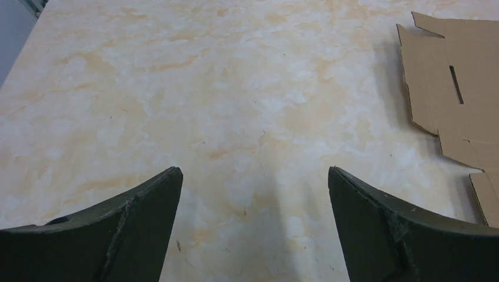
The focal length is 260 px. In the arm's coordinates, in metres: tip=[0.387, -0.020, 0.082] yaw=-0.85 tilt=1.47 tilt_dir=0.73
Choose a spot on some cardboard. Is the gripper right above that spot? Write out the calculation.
Cardboard: at (449, 60)
Going straight down, the gripper lands at: (259, 211)
Gap right in the image ≈ 0.209 m
Gap up in the image ≈ 0.157 m
Image right, in the arm's axes = (cos(yaw), sin(yaw)) = (cos(-0.85), sin(-0.85)) = (0.660, -0.751)
Image up, in the arm's axes = (-sin(yaw), cos(yaw)) = (0.751, 0.660)
Move = gap right * image right + gap up * image up = 0.209 * (0.660, -0.751) + 0.157 * (0.751, 0.660) = (0.256, -0.053) m
Target = tip + move = (0.387, -0.020) + (0.256, -0.053) = (0.643, -0.073) m
Length of the move = sqrt(0.256^2 + (-0.053)^2) = 0.261 m
Lined up (within 0.02 m)? 0.261 >= 0.02, so no
